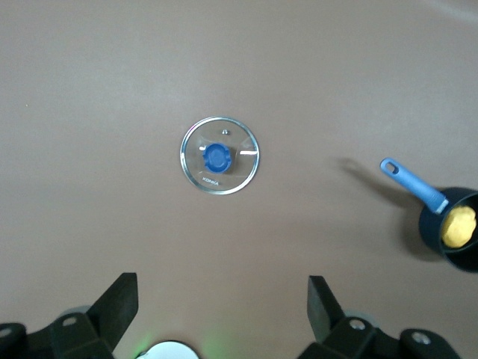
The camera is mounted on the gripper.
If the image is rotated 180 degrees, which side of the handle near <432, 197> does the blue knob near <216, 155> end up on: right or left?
right
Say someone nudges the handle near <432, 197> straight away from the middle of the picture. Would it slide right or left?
right
